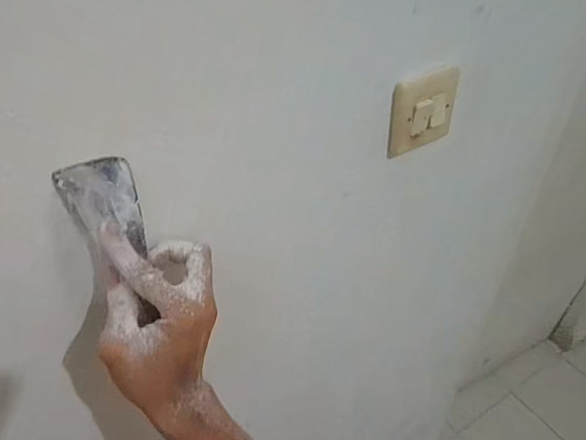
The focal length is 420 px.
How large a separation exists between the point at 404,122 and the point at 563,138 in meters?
1.376

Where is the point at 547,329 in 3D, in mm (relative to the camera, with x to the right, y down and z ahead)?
(1041, 449, 1700)

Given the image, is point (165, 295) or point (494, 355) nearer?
point (165, 295)

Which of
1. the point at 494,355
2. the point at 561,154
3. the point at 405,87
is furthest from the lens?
the point at 494,355

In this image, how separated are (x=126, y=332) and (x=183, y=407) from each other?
7.3 cm

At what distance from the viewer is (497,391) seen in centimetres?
160.7

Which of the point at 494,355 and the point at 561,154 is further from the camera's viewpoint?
the point at 494,355

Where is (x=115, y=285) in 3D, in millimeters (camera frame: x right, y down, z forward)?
(-133, 49, 312)

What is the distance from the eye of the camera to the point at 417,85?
15.77 inches

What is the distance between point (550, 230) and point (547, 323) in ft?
1.296

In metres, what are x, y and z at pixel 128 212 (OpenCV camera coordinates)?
(-0.121, -0.006, 0.305)

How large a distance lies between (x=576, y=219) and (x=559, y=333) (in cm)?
49.4

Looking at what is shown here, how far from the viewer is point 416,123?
426 millimetres

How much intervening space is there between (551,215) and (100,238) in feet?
5.579

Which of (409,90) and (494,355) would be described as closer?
(409,90)

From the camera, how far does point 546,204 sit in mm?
1580

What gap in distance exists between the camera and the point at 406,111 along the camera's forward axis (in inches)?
16.29

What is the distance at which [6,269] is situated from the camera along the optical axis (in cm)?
37.6

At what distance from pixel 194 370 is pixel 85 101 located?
0.461m

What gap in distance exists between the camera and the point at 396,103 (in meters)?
0.405

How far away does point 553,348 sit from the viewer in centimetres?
168.0

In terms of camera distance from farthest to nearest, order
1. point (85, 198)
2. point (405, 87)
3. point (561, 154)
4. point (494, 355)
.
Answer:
point (494, 355)
point (561, 154)
point (405, 87)
point (85, 198)

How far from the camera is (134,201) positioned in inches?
12.01
